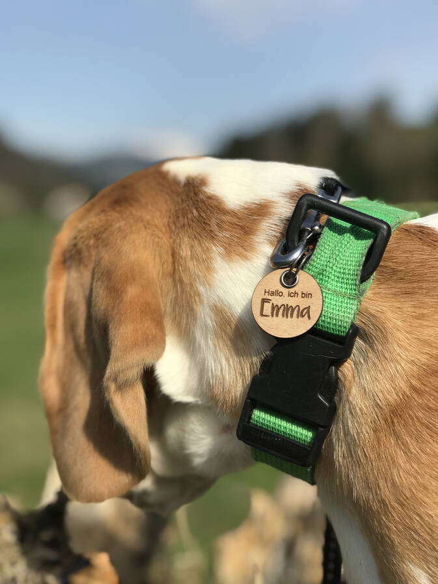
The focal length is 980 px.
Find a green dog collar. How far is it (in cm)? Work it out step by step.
Location: (315, 346)
Edge pixels: (271, 465), (366, 199)
Size in pixels = sqrt((366 - 271)**2 + (465 - 199)**2) = 282 px
Physical size ~ 10.7 cm
Depth = focal length * physical size / size in pixels = 980 * 10.7 / 282 = 37.2 cm
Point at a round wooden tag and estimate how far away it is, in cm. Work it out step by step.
Location: (286, 305)
Edge pixels: (252, 309), (322, 299)
Size in pixels = sqrt((322 - 252)**2 + (309 - 299)**2) = 71 px
Physical size ~ 2.6 cm
Depth = focal length * physical size / size in pixels = 980 * 2.6 / 71 = 35.9 cm
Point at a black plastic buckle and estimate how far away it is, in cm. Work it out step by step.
Location: (297, 393)
Edge pixels: (267, 452), (353, 324)
Size in pixels = sqrt((353 - 267)**2 + (452 - 324)**2) = 154 px
Physical size ~ 5.8 cm
Depth = focal length * physical size / size in pixels = 980 * 5.8 / 154 = 36.9 cm
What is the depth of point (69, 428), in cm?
44.3
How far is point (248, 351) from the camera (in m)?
0.39
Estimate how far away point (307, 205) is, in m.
0.37
